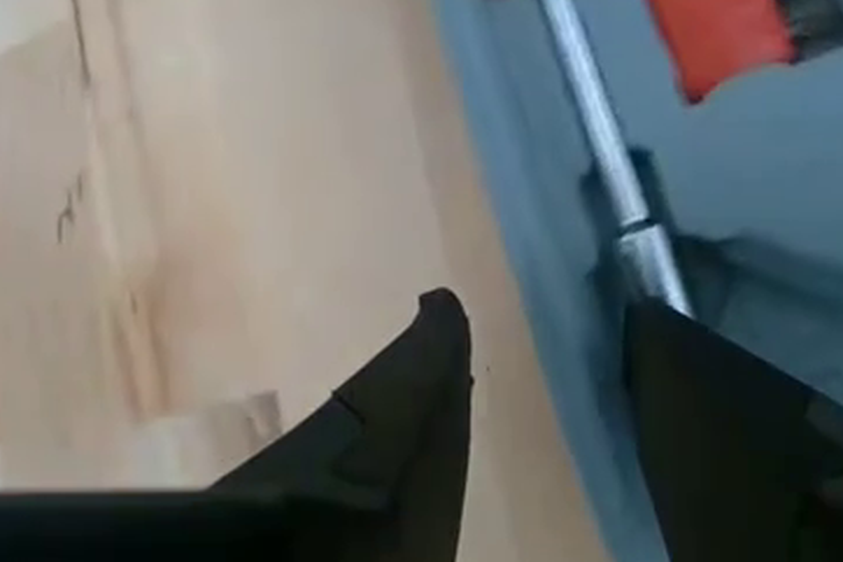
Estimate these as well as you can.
**If the shaft near 643,241 must leave the photo by the nearest side, which way does it travel, right or left?**
Right.

**Which half of the picture (right or left) would you mask so that the shaft near 643,241 disappears?**
Right.

